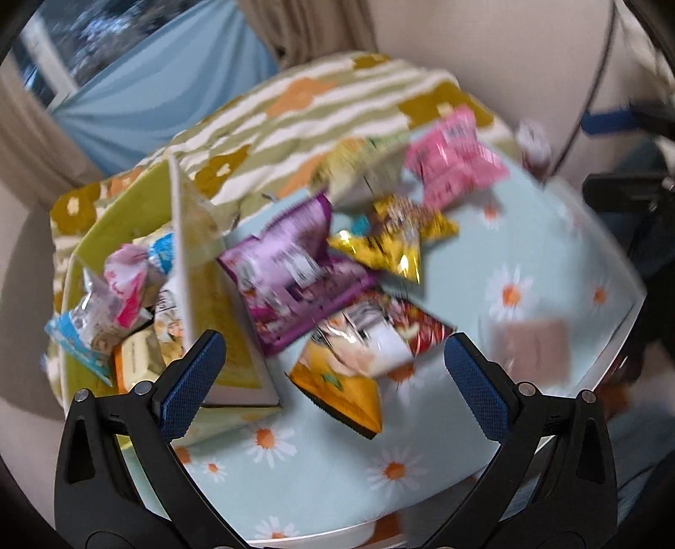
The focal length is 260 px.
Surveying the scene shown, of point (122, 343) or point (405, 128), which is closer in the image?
point (122, 343)

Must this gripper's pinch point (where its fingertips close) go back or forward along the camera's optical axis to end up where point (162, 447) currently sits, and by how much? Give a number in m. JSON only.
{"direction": "back", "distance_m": 0.091}

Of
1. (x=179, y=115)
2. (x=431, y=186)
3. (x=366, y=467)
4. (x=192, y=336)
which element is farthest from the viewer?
(x=179, y=115)

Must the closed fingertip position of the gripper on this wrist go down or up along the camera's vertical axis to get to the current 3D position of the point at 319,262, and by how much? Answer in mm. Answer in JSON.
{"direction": "up", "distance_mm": 34}

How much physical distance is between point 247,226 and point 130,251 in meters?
0.153

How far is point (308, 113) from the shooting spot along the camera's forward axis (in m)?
0.723

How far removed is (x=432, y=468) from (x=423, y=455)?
0.058 ft

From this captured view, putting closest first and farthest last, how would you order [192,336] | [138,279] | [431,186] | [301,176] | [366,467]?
[192,336] → [366,467] → [138,279] → [431,186] → [301,176]

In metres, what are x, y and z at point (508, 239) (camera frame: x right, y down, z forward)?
(0.189, -0.025, 0.243)

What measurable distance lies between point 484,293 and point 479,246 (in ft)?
0.173

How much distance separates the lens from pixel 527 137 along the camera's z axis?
60.6 cm

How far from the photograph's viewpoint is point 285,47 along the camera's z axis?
905 mm

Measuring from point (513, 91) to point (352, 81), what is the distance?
587mm

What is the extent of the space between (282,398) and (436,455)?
6.01 inches

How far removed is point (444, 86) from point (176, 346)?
0.900m

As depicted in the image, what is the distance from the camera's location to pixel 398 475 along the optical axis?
165 millimetres

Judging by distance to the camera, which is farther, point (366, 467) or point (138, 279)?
point (138, 279)

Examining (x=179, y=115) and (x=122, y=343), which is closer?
(x=122, y=343)

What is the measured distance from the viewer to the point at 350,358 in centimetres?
16.1

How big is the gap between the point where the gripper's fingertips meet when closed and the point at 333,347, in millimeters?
41

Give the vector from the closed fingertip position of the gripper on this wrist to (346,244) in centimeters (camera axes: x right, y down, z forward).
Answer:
(0.7, -4.9, 8.1)

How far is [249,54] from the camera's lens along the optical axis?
948mm

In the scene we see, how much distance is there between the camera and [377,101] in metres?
0.685

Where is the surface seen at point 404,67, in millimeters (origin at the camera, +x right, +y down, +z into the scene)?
(254, -742, 765)

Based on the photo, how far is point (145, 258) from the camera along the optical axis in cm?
22.5

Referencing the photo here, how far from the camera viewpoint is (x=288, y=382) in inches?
8.92

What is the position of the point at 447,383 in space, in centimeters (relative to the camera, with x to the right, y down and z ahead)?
(9.7, 10.7, 19.8)
